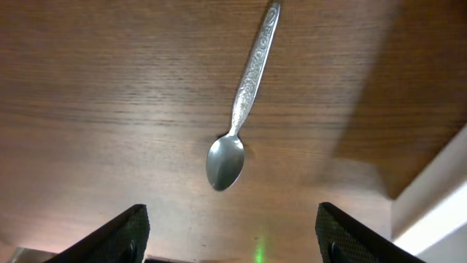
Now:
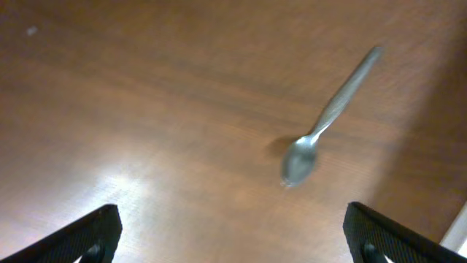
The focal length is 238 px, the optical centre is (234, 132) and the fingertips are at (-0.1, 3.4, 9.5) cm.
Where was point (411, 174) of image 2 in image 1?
[358, 146]
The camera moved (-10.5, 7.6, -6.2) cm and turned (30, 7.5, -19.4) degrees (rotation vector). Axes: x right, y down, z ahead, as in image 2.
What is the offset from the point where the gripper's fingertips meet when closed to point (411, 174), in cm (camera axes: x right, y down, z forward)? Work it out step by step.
Match in image 1: (358, 146)
Lens distortion: small
Without the rotation = (358, 146) rotated by (-30, -7.5, 19.4) degrees = (308, 328)
Disparity in y = 328 - 174 = 154 px
Pixels from centre = 328 - 132 = 196 px
Depth = (focal length * move down - pixels from centre * move ahead) / disparity = (238 * 7.6 - 196 * (-6.2)) / 154 = (1808.8 - (-1215.2)) / 154 = 3024 / 154 = 19.6 cm
Right of the camera ~ 14.8 cm
Down from the camera ~ 3.5 cm
Offset = (right, down, depth) - fingertips = (14.8, 3.5, 19.6) - (-0.1, 3.4, 9.5) = (14.9, 0.1, 10.1) cm
If I closed now, would that point be between the fingertips? no
